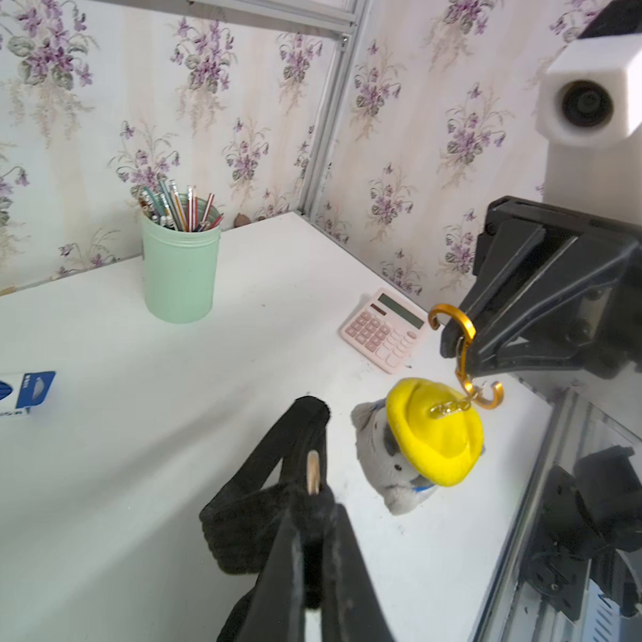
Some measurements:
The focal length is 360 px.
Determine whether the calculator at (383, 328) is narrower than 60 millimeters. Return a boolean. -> false
